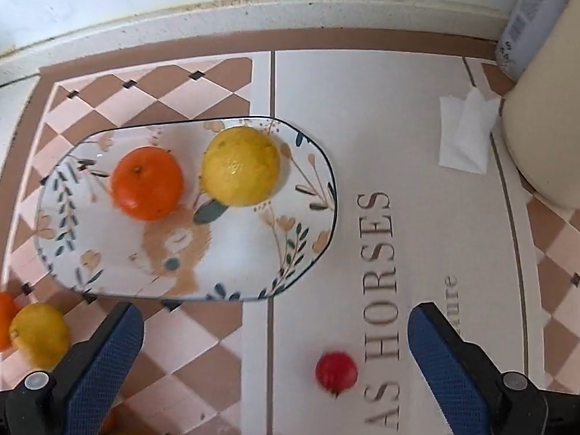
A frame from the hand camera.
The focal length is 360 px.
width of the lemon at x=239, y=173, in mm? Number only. 59
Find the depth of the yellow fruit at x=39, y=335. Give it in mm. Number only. 236
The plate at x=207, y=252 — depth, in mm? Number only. 292
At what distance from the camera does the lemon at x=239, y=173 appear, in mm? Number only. 260
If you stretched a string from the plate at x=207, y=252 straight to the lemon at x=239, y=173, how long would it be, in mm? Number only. 76
